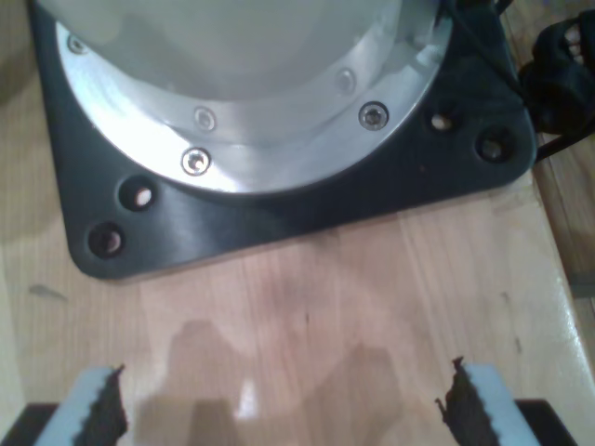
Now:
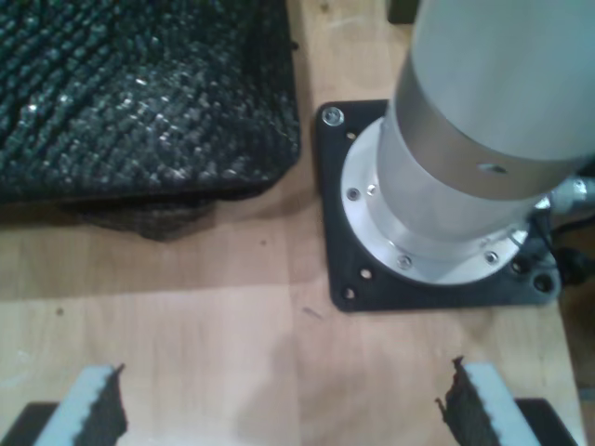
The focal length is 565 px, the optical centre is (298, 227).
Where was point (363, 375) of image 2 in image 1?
[156, 395]
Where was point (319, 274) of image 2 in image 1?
[53, 215]
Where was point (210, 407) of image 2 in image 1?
out of view
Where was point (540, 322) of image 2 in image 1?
[499, 224]
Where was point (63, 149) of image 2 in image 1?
out of view
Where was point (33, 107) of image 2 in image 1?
out of view
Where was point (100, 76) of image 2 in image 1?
out of view
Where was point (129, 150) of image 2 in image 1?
out of view
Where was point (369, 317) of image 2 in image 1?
[158, 279]
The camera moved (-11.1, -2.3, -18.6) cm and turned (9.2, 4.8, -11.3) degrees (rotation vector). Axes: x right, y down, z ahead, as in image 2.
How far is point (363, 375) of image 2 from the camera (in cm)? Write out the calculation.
In image 1: (156, 395)
Lens distortion: small
Corrected for the turn = (156, 395) rotated by (-9.2, -4.8, 11.3) degrees = (52, 466)
Disparity in x = 52 − 363 = -311 px
Pixels from centre = 52 − 298 = -246 px
Depth = (focal length × move right − pixels from centre × move ahead) ÷ disparity = (565 × (-11.1) − (-246) × (-18.6)) ÷ (-311) = (-6271.5 − 4575.6) ÷ (-311) = -10847.1 ÷ (-311) = 34.9 cm
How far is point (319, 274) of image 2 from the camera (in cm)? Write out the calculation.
In image 1: (53, 215)
Lens distortion: small
Corrected for the turn = (53, 215) rotated by (-9.2, -4.8, 11.3) degrees = (-8, 252)
Disparity in x = -8 − 319 = -327 px
Pixels from centre = -8 − 298 = -306 px
Depth = (focal length × move right − pixels from centre × move ahead) ÷ disparity = (565 × (-11.1) − (-306) × (-18.6)) ÷ (-327) = (-6271.5 − 5691.6) ÷ (-327) = -11963.1 ÷ (-327) = 36.6 cm
